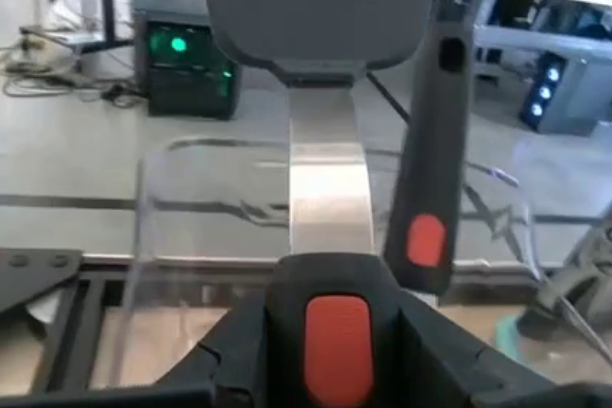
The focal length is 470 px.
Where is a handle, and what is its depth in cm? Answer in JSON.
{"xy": [427, 188], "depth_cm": 17.7}
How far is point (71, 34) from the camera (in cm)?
309.9
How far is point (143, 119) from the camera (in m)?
2.52
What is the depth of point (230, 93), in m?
2.60
